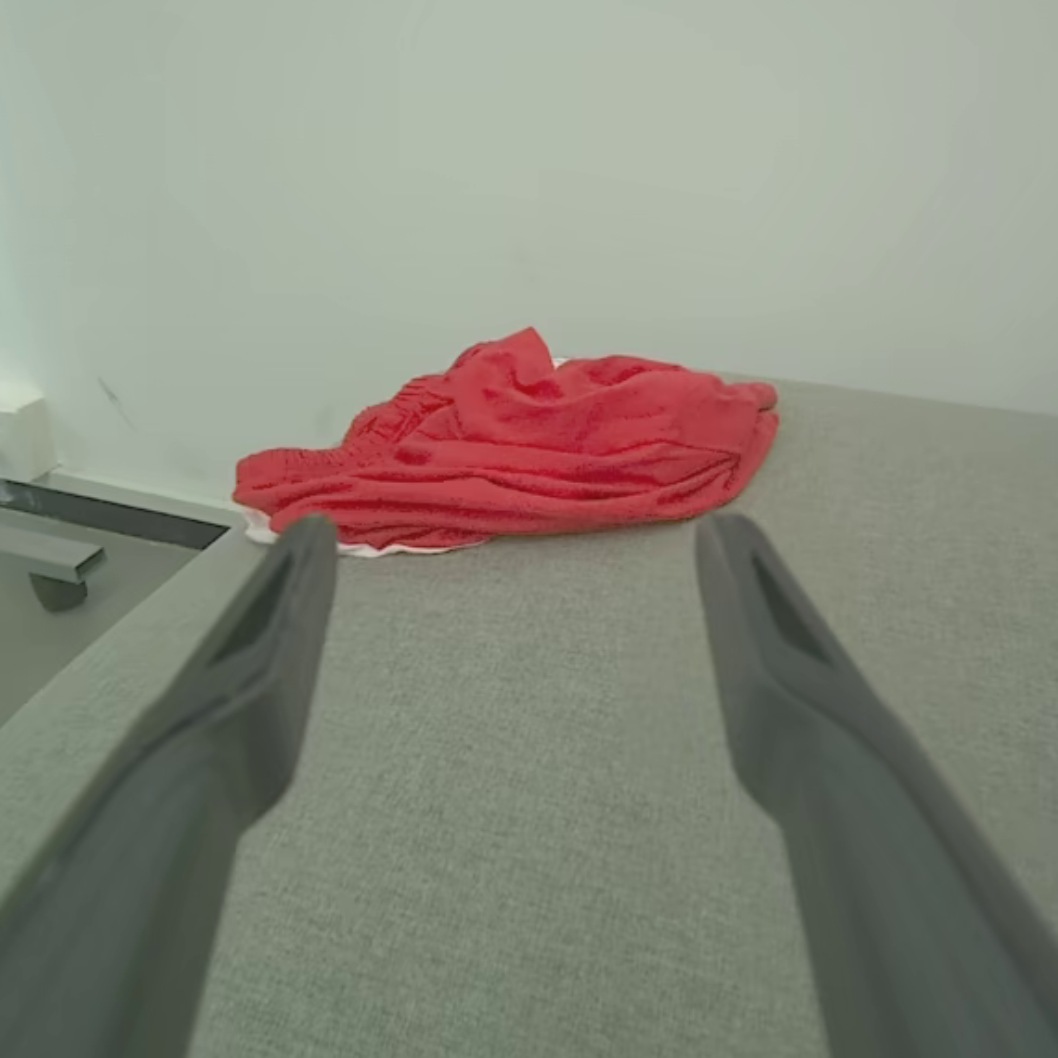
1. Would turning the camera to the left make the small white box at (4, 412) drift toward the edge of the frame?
no
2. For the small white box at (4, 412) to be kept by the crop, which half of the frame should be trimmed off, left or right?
right
